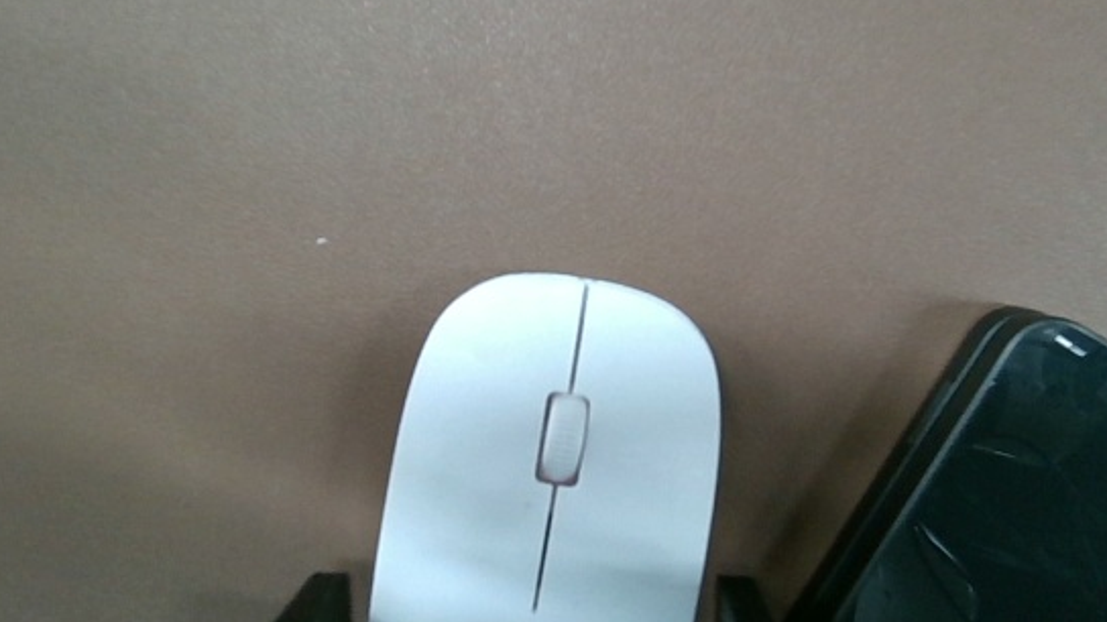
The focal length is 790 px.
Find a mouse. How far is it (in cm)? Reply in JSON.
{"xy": [546, 515], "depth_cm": 14.4}
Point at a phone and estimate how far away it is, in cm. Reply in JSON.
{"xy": [1026, 564], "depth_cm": 14.2}
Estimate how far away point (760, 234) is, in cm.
15.3
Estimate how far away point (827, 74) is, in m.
0.148
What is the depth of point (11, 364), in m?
0.154
